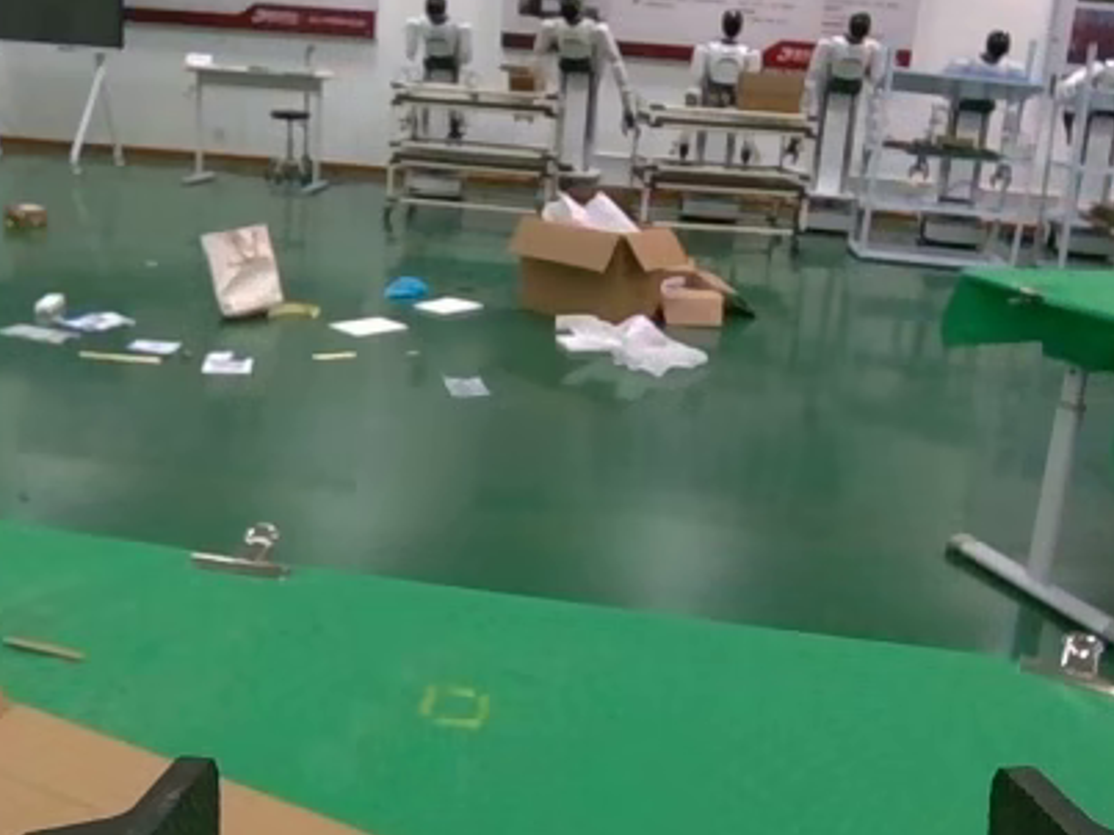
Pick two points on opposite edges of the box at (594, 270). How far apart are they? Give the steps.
Actual span ~ 59.5 cm
Endpoints: (521, 263), (661, 278)
Span in pixels = sqrt((661 - 521)**2 + (278 - 263)**2) = 141 px
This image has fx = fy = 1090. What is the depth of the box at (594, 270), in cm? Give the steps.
Distance = focal length * actual span / span in pixels = 1090 * 59.5 / 141 = 460.0 cm
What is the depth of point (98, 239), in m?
5.436
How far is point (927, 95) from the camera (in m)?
6.456
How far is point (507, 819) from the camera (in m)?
0.567
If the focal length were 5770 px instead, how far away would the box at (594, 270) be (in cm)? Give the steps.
Distance = focal length * actual span / span in pixels = 5770 * 59.5 / 141 = 2434.9 cm
